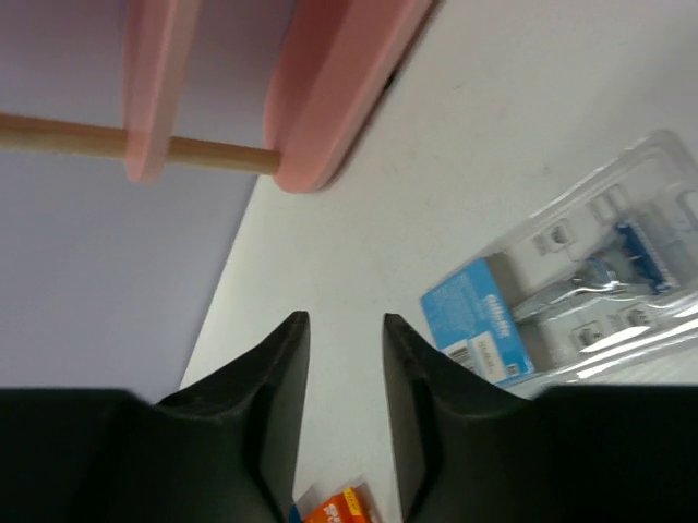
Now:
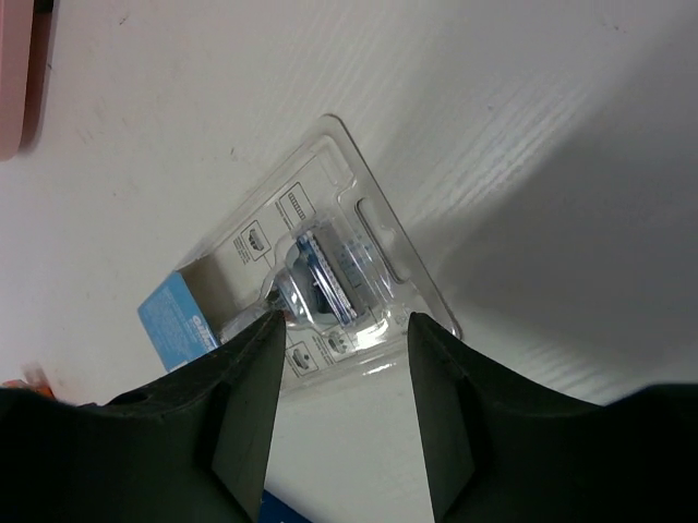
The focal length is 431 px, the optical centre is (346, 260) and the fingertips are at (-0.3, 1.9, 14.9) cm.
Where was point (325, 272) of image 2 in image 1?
[646, 248]
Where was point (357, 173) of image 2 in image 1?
[686, 172]
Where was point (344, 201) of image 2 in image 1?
[666, 195]
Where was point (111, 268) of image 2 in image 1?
[380, 275]
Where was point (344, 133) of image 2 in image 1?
[676, 143]
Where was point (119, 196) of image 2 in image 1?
[410, 214]
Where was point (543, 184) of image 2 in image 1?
out of view
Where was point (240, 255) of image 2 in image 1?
[537, 249]
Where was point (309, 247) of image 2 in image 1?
[628, 230]
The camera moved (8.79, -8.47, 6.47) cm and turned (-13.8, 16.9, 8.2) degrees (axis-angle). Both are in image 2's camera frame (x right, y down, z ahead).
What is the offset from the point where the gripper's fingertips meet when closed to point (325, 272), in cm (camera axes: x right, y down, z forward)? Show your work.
Match in image 1: (646, 248)
Lens distortion: small
With the camera's turn undone = (646, 248) rotated by (13.8, -16.9, -8.2) degrees = (483, 120)
Parallax in x = 483 − 325 = 158 px
Pixels from centre = 483 − 346 = 137 px
Depth = (focal length × move right − pixels from centre × move ahead) ÷ parallax = (431 × 8.79 − 137 × 6.47) ÷ 158 = (3788.49 − 886.39) ÷ 158 = 2902.1 ÷ 158 = 18.4 cm
Right of the camera = (x − centre x) × depth ÷ focal length = (325 − 346) × 18.4 ÷ 431 = -0.9 cm
Down from the camera = (y − centre y) × depth ÷ focal length = (272 − 260) × 18.4 ÷ 431 = 0.5 cm
From the fingertips = (right, down, depth) − fingertips = (-0.9, 0.5, 18.4) − (-0.3, 1.9, 14.9) = (-0.6, -1.4, 3.5) cm
Between the fingers? no
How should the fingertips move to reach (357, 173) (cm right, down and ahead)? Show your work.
Match in image 1: (686, 172)
Lens distortion: small
With the camera's turn undone = (686, 172) rotated by (13.8, -16.9, -8.2) degrees = (513, 44)
Parallax in x = 513 − 357 = 156 px
Pixels from centre = 513 − 346 = 167 px
Depth = (focal length × move right − pixels from centre × move ahead) ÷ parallax = (431 × 8.79 − 167 × 6.47) ÷ 156 = (3788.49 − 1080.49) ÷ 156 = 2708 ÷ 156 = 17.4 cm
Right of the camera = (x − centre x) × depth ÷ focal length = (357 − 346) × 17.4 ÷ 431 = 0.4 cm
Down from the camera = (y − centre y) × depth ÷ focal length = (173 − 260) × 17.4 ÷ 431 = -3.5 cm
From the fingertips = (right, down, depth) − fingertips = (0.4, -3.5, 17.4) − (-0.3, 1.9, 14.9) = (0.7, -5.4, 2.5) cm
Between the fingers? no
